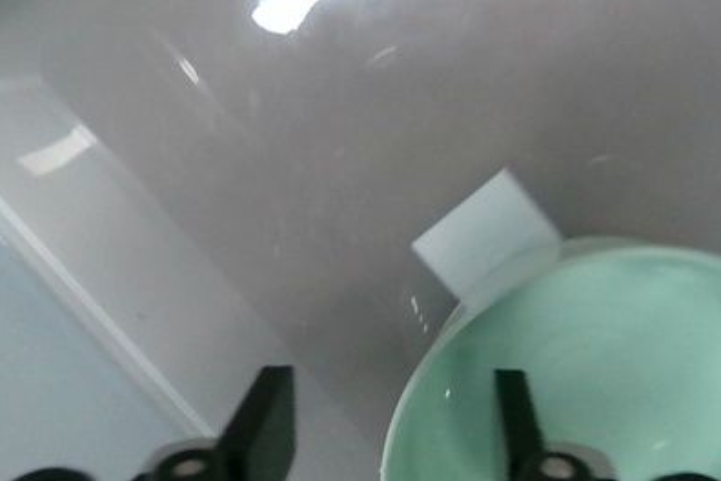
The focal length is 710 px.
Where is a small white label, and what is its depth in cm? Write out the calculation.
Pixel: (481, 225)
Edges: (438, 279), (534, 201)
Span in pixels = √((534 − 438)² + (279 − 201)²) = 124 px
Actual span ≈ 3.6 cm
Depth = focal length × actual span / span in pixels = 710 × 3.6 / 124 = 20.6 cm
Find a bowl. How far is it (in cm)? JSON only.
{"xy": [650, 405], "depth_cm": 21.7}
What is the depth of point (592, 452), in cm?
19.1
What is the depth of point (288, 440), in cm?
15.9
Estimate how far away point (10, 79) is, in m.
0.20
